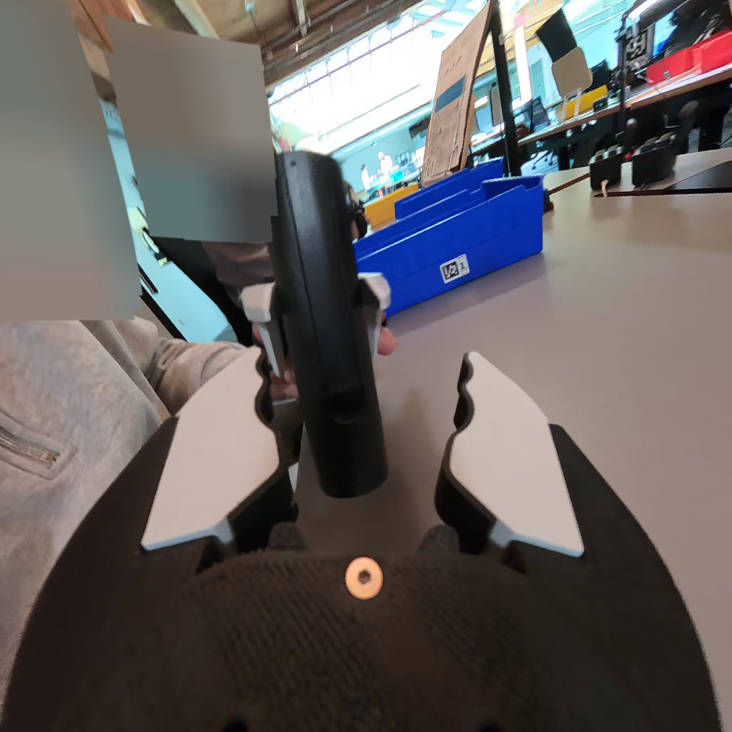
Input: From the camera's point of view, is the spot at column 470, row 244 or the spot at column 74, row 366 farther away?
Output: The spot at column 470, row 244
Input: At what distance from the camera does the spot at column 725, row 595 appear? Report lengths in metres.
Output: About 0.119 m
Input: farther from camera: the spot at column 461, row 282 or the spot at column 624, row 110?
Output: The spot at column 624, row 110
